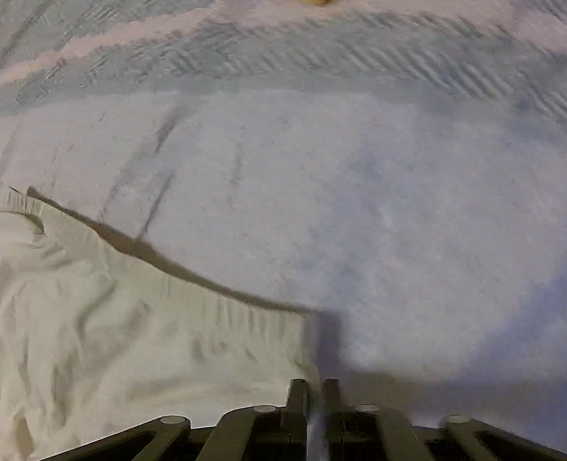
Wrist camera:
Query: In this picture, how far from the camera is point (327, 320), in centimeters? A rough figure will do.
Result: about 18 centimeters
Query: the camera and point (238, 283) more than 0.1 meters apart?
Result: yep
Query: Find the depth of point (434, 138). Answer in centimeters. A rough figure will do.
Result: about 17 centimeters
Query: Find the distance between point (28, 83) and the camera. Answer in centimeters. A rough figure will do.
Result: about 37 centimeters
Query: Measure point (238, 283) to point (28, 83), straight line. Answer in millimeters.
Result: about 357 millimeters
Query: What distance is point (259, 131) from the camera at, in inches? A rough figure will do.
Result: about 9 inches
